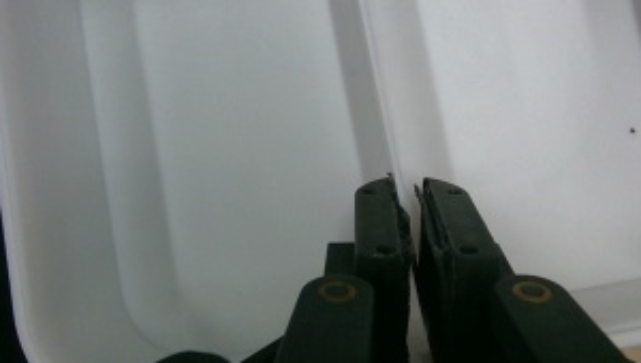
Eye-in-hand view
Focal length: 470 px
Prompt: depth of the divider seen at (x=366, y=60)
In m, please. Just the number.
Response: 0.15

Prompt: Give me the depth of point (x=575, y=150). In m, please. Just the number.
Response: 0.13

Prompt: Along the viewing direction, how far away is point (x=620, y=154) in m? Just the number.
Response: 0.13

